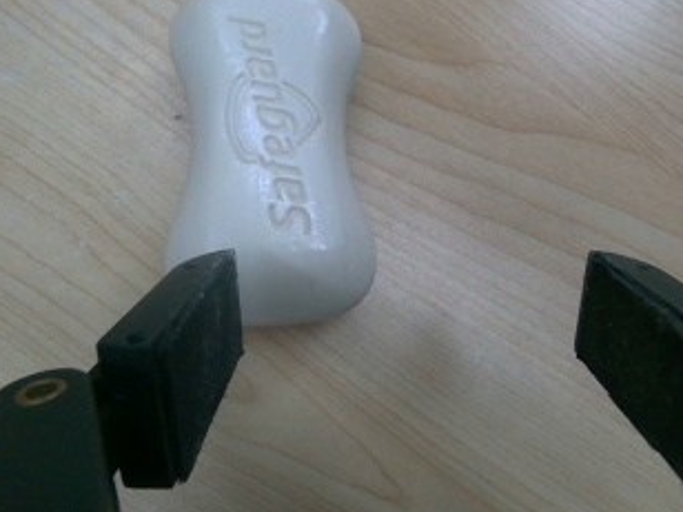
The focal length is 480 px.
Prompt: Straight-line distance, the spot at (351, 287) to the spot at (449, 435)?
[A] 3.3 centimetres [B] 2.0 centimetres [C] 5.3 centimetres
Response: [C]

Prompt: Estimate how far the spot at (47, 21) lies from the spot at (240, 96) in the physical scene.
[A] 17.0 centimetres [B] 7.9 centimetres [C] 36.8 centimetres [D] 3.6 centimetres
Response: [B]

Prompt: what's the real distance the spot at (231, 486) to the spot at (597, 216)
[A] 42.9 centimetres [B] 23.9 centimetres [C] 13.3 centimetres
Response: [C]

Prompt: Which object, the spot at (240, 96) or the spot at (604, 200), has more distance to the camera?
[A] the spot at (240, 96) [B] the spot at (604, 200)
Response: [B]

Prompt: Give me the range from the camera to the spot at (449, 435).
[A] 9.0 centimetres [B] 13.2 centimetres
Response: [B]

Prompt: What is the depth value of the spot at (231, 486)?
[A] 20.9 centimetres [B] 12.5 centimetres
Response: [B]

Prompt: Would you say the spot at (351, 287) lies more than 16 centimetres from where the camera is?
[A] Yes [B] No
Response: [B]

